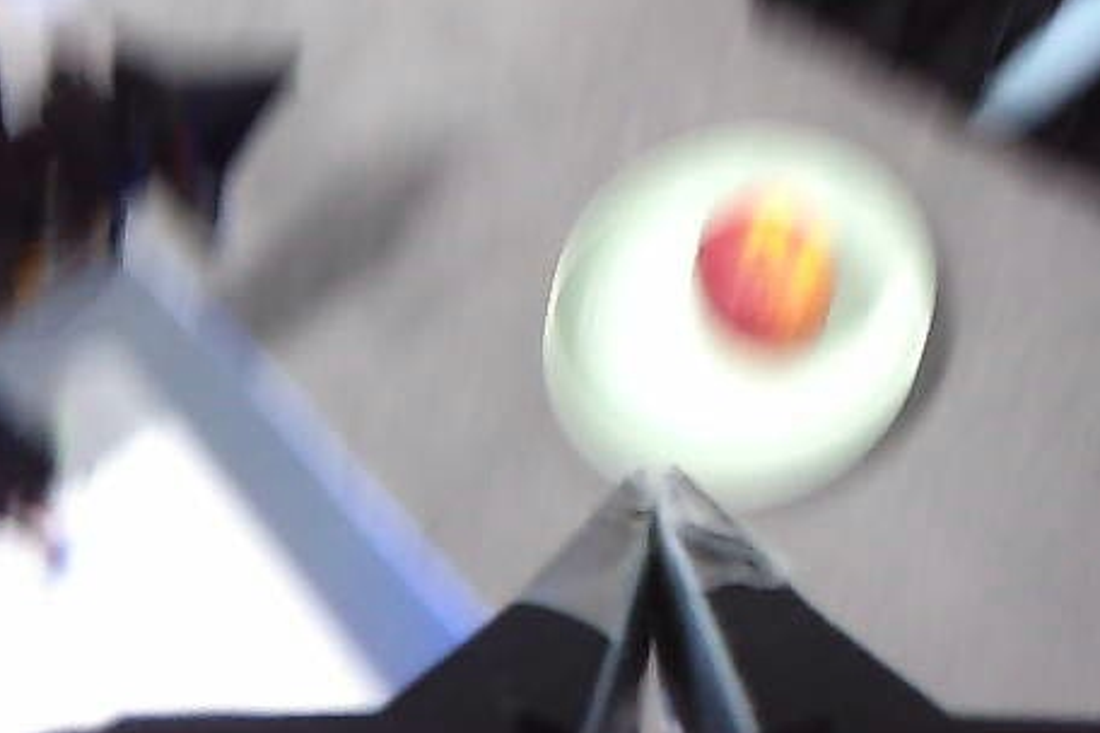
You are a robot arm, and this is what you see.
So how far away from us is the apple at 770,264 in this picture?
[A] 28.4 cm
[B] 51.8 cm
[B]
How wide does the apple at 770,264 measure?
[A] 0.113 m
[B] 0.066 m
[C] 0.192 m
[B]
